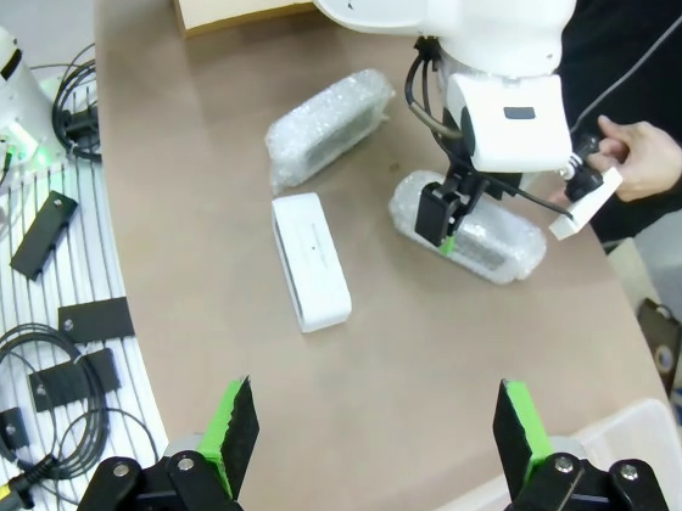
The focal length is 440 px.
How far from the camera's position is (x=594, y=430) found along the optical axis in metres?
0.389

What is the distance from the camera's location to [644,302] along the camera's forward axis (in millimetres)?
1505

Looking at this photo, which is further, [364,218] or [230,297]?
[364,218]

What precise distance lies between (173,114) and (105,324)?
311mm

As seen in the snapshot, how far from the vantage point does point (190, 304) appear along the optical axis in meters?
0.464

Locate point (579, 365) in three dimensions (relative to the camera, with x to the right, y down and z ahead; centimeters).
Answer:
(29.4, 13.6, 48.1)

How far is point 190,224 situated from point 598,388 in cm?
53.9

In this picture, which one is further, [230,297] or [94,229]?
[94,229]

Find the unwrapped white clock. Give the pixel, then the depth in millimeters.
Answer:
(309, 259), 420 millimeters

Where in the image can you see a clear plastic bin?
[653,447]

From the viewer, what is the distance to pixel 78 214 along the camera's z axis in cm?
64.3

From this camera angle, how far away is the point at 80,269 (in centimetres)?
61.1

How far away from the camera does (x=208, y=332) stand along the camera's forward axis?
17.89 inches

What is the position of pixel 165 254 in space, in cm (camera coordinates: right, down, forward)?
(-20.2, -0.1, 48.2)

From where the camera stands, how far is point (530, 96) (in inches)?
10.04

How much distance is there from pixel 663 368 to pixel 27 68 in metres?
2.151

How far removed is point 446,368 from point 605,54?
19.70 inches

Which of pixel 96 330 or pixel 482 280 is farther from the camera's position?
pixel 96 330

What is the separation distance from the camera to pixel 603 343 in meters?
0.495
